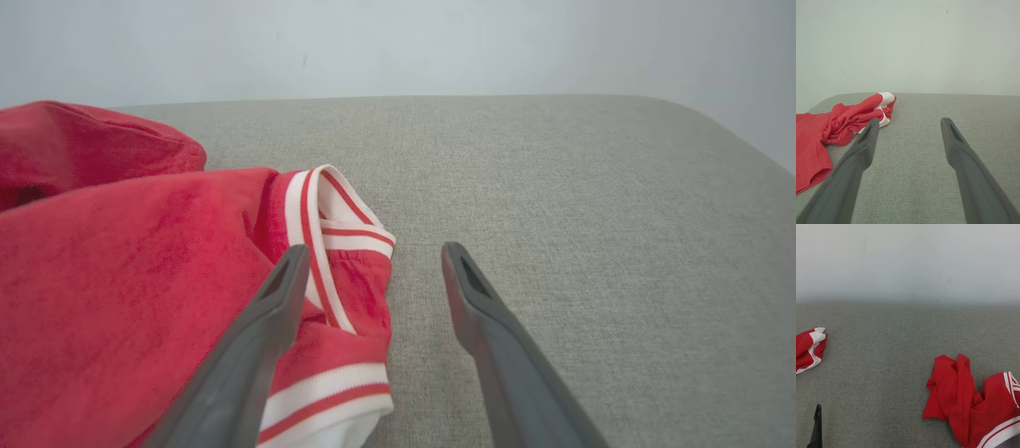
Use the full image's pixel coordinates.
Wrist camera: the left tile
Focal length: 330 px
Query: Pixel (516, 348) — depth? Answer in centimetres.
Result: roughly 7.2 centimetres
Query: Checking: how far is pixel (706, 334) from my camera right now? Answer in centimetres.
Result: roughly 15.4 centimetres
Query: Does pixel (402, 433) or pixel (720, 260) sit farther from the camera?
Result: pixel (720, 260)
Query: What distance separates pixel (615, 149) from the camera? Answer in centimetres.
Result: roughly 27.8 centimetres
